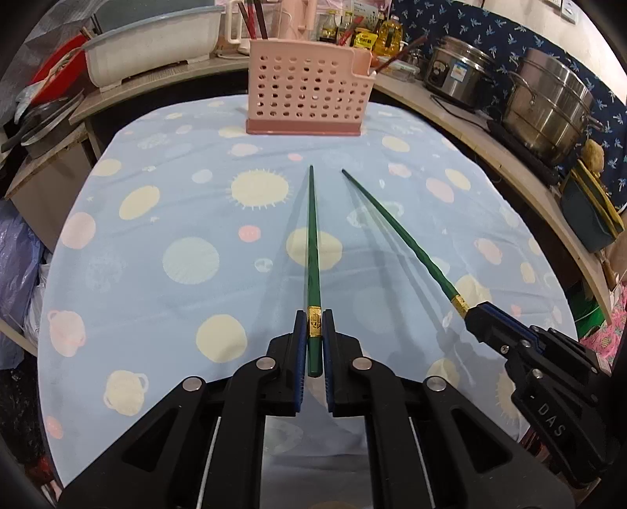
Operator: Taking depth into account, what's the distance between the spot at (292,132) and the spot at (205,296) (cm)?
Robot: approx. 26.9 centimetres
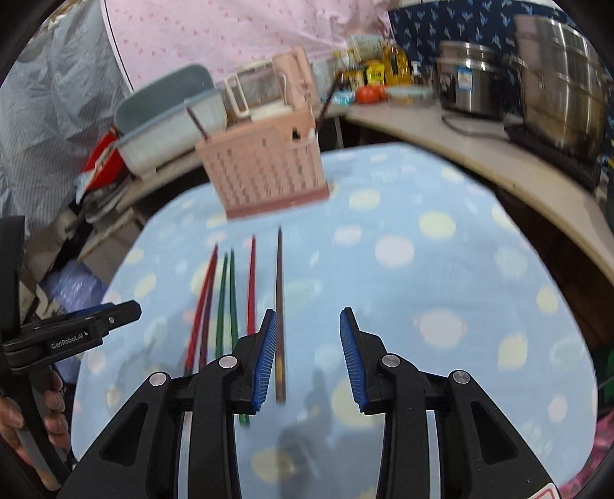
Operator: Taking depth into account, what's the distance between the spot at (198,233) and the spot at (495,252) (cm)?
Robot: approx. 46.1 centimetres
